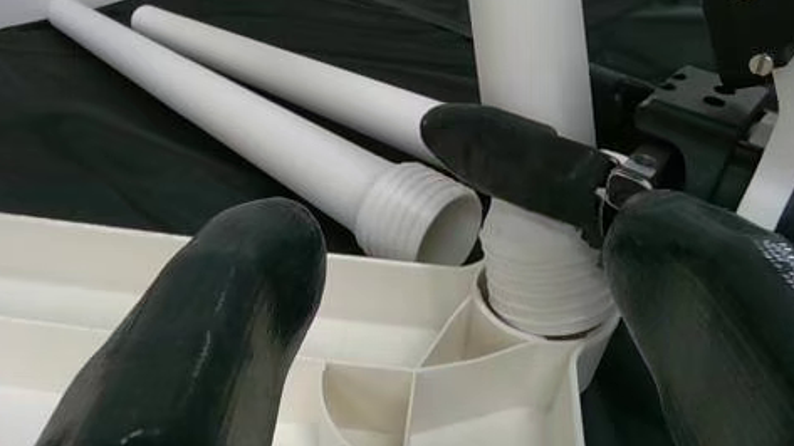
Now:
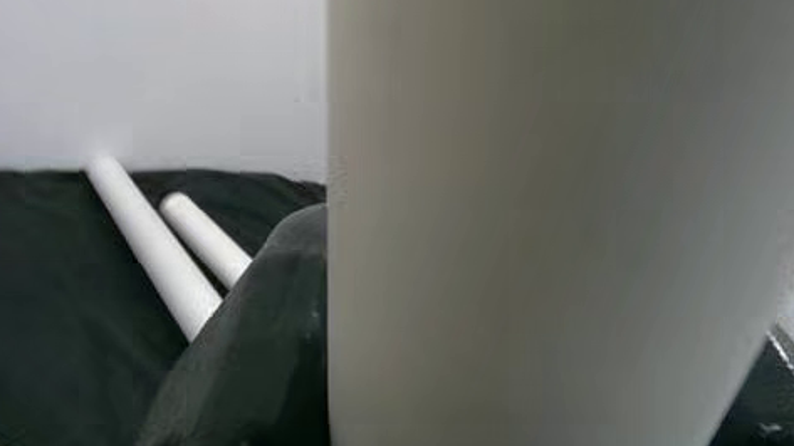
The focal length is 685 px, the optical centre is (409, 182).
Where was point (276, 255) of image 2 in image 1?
on the gripper
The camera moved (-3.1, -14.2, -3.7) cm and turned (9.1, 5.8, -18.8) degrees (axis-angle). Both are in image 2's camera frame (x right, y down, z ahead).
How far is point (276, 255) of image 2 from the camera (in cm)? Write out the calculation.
Same point in image 1: it moves with the camera, so can't triangulate
Estimated depth ~ 7.7 cm
